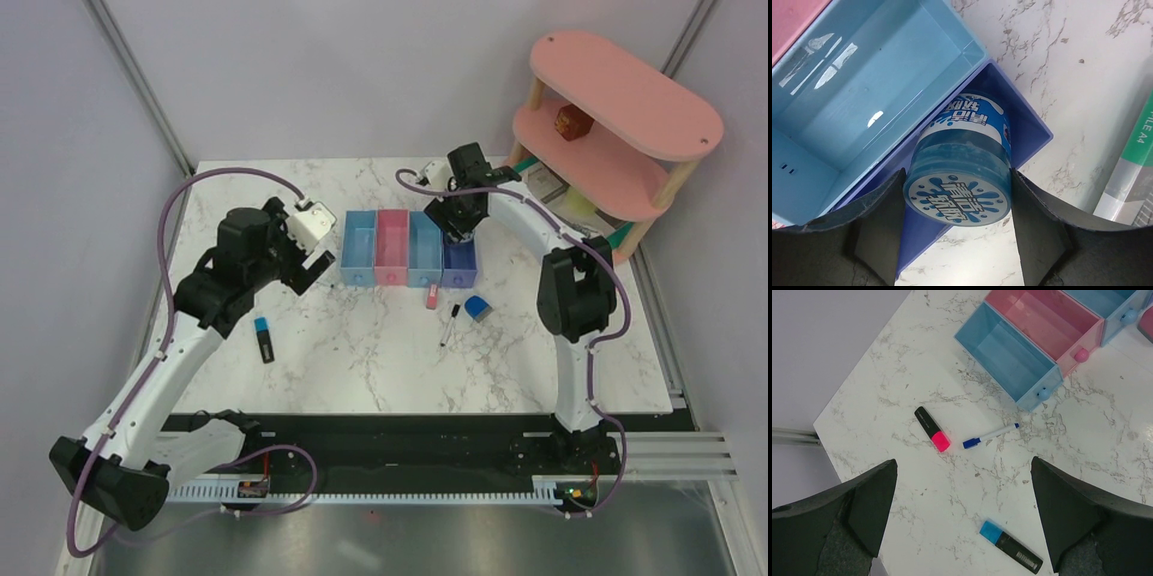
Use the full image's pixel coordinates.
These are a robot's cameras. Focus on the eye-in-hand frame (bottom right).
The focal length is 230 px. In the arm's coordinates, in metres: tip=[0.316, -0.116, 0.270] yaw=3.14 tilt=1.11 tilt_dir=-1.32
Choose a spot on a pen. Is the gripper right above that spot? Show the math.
Pen: at (990, 435)
Going straight down, the gripper lands at: (1037, 468)
Gap right in the picture ≈ -0.076 m
Gap up in the picture ≈ 0.058 m
Picture right, in the arm's axes = (cos(yaw), sin(yaw)) = (cos(3.14), sin(3.14)) = (-1.000, 0.002)
Picture up, in the arm's axes = (-sin(yaw), cos(yaw)) = (-0.002, -1.000)
Move = gap right × picture right + gap up × picture up = -0.076 × (-1.000, 0.002) + 0.058 × (-0.002, -1.000) = (0.076, -0.058) m
Goal = tip + move = (0.316, -0.116) + (0.076, -0.058) = (0.392, -0.174) m
Distance to move = √(0.076² + (-0.058)²) = 0.096 m
Lined up (within 0.02 m)? 0.096 ≥ 0.02, so no
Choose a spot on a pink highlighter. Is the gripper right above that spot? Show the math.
Pink highlighter: at (932, 429)
Going straight down, the gripper lands at: (1037, 468)
Gap right in the picture ≈ -0.188 m
Gap up in the picture ≈ 0.078 m
Picture right, in the arm's axes = (cos(yaw), sin(yaw)) = (cos(3.14), sin(3.14)) = (-1.000, 0.002)
Picture up, in the arm's axes = (-sin(yaw), cos(yaw)) = (-0.002, -1.000)
Move = gap right × picture right + gap up × picture up = -0.188 × (-1.000, 0.002) + 0.078 × (-0.002, -1.000) = (0.188, -0.078) m
Goal = tip + move = (0.316, -0.116) + (0.188, -0.078) = (0.504, -0.194) m
Distance to move = √(0.188² + (-0.078)²) = 0.204 m
Lined up (within 0.02 m)? 0.204 ≥ 0.02, so no
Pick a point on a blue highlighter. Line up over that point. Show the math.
Blue highlighter: at (1011, 547)
Going straight down, the gripper lands at: (1037, 468)
Gap right in the picture ≈ -0.044 m
Gap up in the picture ≈ -0.122 m
Picture right, in the arm's axes = (cos(yaw), sin(yaw)) = (cos(3.14), sin(3.14)) = (-1.000, 0.002)
Picture up, in the arm's axes = (-sin(yaw), cos(yaw)) = (-0.002, -1.000)
Move = gap right × picture right + gap up × picture up = -0.044 × (-1.000, 0.002) + (-0.122) × (-0.002, -1.000) = (0.044, 0.122) m
Goal = tip + move = (0.316, -0.116) + (0.044, 0.122) = (0.360, 0.006) m
Distance to move = √(0.044² + 0.122²) = 0.130 m
Lined up before the move (within 0.02 m)? 0.130 ≥ 0.02, so no
